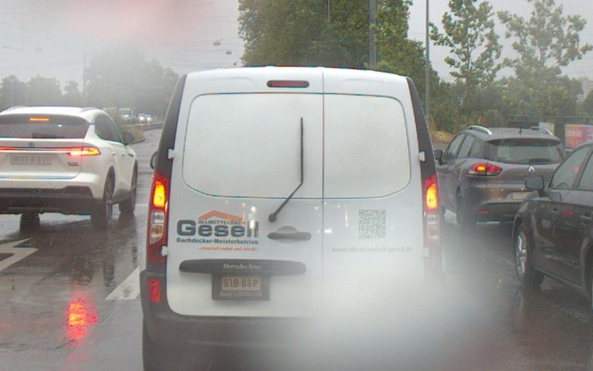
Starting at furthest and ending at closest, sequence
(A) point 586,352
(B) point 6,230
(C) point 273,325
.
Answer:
(B) point 6,230 > (A) point 586,352 > (C) point 273,325

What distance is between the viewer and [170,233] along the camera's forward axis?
579 cm

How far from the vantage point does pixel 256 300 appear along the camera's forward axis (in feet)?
18.9

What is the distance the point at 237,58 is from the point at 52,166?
8.91m

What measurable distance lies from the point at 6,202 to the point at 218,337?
926 cm

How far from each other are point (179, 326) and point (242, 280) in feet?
1.34

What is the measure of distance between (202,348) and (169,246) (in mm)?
556

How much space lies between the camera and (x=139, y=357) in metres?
5.69

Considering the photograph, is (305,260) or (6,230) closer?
(305,260)

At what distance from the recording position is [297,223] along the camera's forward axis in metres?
5.78

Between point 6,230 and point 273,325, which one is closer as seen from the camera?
point 273,325

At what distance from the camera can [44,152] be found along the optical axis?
46.5 feet

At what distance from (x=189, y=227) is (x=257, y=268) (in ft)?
1.39

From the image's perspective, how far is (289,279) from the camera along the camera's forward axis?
5.74 metres

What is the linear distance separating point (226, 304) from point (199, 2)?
156cm

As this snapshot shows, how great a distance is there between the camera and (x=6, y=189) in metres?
14.2

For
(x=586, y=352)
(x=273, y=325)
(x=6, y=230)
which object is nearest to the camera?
(x=273, y=325)

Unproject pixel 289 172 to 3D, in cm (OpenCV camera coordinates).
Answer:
(-4, -7, 576)

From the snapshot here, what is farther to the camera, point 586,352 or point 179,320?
point 586,352

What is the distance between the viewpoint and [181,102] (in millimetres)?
5843

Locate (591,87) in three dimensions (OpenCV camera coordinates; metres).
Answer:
(6.49, -2.07, 23.18)

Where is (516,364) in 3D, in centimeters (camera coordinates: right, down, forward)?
(119, 92, 579)

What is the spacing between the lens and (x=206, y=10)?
18.8 ft
